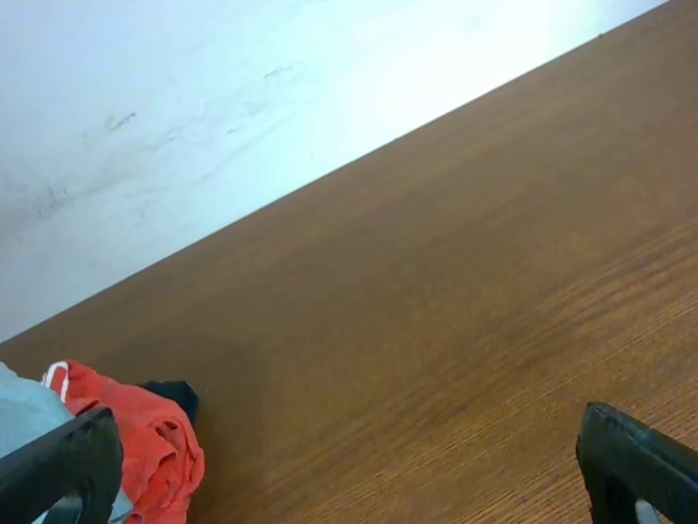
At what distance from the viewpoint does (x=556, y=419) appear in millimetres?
256

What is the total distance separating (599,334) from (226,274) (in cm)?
37.3

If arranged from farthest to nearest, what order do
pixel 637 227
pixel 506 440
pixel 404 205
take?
1. pixel 404 205
2. pixel 637 227
3. pixel 506 440

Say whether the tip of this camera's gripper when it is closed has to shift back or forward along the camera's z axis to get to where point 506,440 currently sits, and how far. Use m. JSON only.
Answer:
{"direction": "forward", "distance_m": 0.163}

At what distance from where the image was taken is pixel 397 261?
1.394 feet

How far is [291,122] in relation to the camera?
0.59 metres

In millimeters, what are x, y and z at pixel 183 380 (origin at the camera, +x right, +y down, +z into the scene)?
(-140, 101, 401)

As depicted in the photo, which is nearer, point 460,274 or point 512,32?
point 460,274

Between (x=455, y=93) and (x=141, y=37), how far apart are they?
39.7cm

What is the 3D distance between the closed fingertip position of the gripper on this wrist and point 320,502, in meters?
0.20

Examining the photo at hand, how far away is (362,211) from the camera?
520 millimetres

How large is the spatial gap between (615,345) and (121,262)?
0.56 metres

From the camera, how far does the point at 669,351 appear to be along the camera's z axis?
26.4 centimetres

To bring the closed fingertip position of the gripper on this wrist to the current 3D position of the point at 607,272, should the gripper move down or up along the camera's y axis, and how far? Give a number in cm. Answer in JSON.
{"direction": "up", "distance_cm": 2.6}

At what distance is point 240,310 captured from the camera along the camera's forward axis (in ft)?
1.49

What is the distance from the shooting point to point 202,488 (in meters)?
0.31

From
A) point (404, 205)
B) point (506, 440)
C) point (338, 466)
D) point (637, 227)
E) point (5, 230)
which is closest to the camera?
point (506, 440)

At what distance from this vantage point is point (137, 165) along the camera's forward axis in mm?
558

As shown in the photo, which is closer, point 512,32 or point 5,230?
point 5,230

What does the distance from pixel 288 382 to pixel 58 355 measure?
1.039 ft

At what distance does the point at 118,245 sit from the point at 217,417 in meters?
0.34

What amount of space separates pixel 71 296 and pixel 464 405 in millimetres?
530

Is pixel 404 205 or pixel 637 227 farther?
pixel 404 205

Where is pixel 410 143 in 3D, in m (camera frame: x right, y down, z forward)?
(0.081, -0.155, 0.616)

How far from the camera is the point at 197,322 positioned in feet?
1.52

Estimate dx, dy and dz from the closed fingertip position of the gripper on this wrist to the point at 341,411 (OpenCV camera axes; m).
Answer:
(-0.005, 0.066, 0.220)

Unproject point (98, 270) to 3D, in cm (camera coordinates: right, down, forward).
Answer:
(-31.7, 1.0, 59.7)
